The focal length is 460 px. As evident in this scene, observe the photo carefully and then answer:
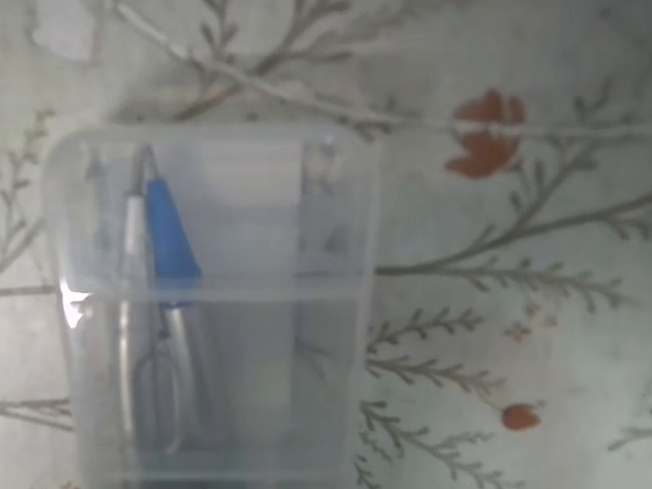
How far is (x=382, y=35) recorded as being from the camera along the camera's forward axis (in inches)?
2.91

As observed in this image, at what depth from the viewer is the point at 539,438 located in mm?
97

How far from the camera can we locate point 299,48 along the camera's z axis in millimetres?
72

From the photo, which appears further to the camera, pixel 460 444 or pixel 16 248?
pixel 460 444

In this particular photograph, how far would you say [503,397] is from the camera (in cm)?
9.3

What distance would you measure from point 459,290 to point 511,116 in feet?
0.09

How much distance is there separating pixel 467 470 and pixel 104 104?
0.301ft

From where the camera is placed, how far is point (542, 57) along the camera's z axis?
0.08m

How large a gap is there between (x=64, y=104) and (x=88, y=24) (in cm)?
1.1

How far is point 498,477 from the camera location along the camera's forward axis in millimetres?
98

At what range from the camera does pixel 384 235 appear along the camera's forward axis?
0.08 m

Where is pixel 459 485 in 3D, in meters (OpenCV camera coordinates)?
(0.026, 0.046, 0.096)

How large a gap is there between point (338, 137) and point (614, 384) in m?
0.07

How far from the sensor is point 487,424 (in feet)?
0.31

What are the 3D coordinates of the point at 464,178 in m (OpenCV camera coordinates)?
(0.021, -0.009, 0.081)

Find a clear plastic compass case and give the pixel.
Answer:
[214,339]

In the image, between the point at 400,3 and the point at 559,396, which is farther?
the point at 559,396
